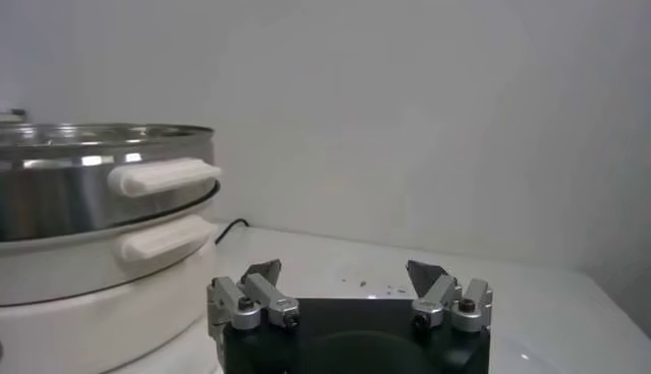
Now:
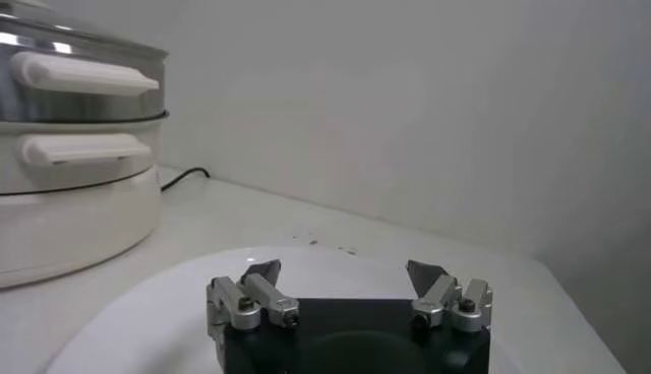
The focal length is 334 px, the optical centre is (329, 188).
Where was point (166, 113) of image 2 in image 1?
[217, 184]
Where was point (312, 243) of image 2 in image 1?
[362, 284]
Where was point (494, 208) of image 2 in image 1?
[528, 226]
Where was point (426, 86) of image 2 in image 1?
[446, 119]
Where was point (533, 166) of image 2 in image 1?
[561, 182]
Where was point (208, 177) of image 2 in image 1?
[247, 226]
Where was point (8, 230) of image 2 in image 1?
[111, 319]
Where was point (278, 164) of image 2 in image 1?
[312, 206]
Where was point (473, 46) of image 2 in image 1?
[486, 78]
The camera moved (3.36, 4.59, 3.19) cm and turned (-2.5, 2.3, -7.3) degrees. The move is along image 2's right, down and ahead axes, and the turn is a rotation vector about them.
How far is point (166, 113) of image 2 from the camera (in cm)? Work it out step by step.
Same point in image 1: (217, 184)
Lens distortion: small
With the camera's turn undone = (217, 184) rotated by (2.5, -2.3, 7.3) degrees = (204, 154)
Shift in y = 154 − 113 = 41 px
Pixels from centre = 154 − 188 = -34 px
Depth = (focal length × move down − pixels from centre × move ahead) / shift = (334 × 4.59 − (-34) × 3.19) / 41 = (1533.06 − (-108.46)) / 41 = 1641.52 / 41 = 40.0 cm
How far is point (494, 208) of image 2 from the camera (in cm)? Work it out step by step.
Same point in image 1: (528, 226)
Lens distortion: small
With the camera's turn undone = (528, 226) rotated by (2.5, -2.3, 7.3) degrees = (504, 234)
Shift in y = 234 − 208 = 26 px
Pixels from centre = 234 − 188 = 46 px
Depth = (focal length × move down − pixels from centre × move ahead) / shift = (334 × 4.59 − 46 × 3.19) / 26 = (1533.06 − 146.74) / 26 = 1386.32 / 26 = 53.3 cm
